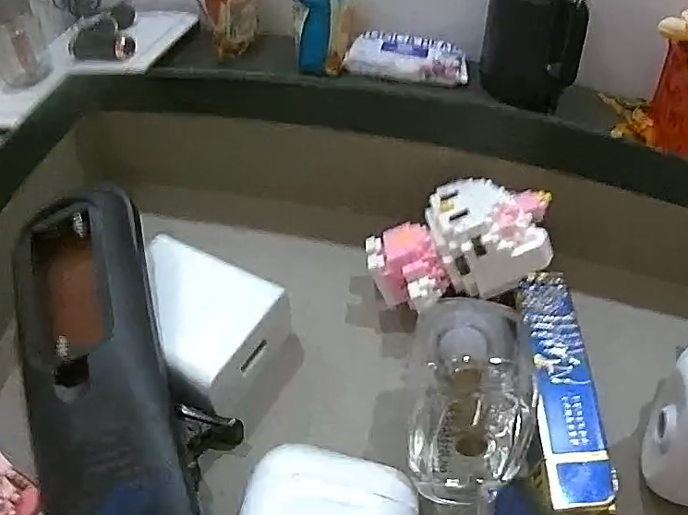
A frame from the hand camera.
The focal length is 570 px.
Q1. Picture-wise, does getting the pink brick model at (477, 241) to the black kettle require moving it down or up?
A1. up

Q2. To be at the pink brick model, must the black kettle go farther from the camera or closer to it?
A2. closer

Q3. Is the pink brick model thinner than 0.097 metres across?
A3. yes

